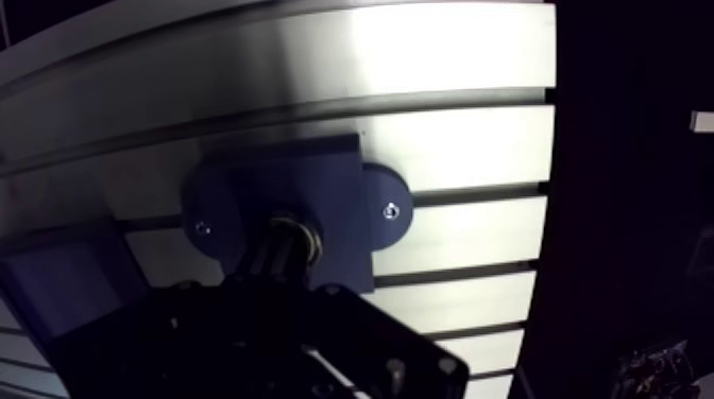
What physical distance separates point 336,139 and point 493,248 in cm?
10.7

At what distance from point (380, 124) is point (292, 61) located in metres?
0.050

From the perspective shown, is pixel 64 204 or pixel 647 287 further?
pixel 647 287

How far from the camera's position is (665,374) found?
1.496 m

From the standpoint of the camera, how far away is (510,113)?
0.593 feet

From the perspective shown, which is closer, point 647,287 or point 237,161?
point 237,161

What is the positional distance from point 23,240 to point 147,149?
5.35 inches

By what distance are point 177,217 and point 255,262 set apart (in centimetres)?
9.4

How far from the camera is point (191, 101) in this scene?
179 millimetres

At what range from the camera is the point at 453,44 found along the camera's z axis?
0.166 metres

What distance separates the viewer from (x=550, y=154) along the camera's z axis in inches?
7.47

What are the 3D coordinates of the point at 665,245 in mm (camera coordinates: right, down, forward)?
(1341, 151, 1362)

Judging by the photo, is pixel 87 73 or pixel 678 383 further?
pixel 678 383

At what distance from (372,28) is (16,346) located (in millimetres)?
421

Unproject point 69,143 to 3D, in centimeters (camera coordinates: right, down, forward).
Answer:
(-16.1, -3.8, 18.8)

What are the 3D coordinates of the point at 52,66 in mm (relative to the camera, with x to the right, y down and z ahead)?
(-169, -81, 173)

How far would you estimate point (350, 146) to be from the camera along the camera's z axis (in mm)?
172

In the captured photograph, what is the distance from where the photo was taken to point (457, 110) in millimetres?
182

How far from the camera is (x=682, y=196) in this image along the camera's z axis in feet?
4.111

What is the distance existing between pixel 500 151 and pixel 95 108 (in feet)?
0.692

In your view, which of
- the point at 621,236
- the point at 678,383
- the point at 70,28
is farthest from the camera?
the point at 678,383

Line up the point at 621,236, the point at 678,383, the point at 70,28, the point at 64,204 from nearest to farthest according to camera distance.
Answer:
the point at 70,28
the point at 64,204
the point at 621,236
the point at 678,383

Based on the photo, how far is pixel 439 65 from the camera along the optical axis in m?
0.171
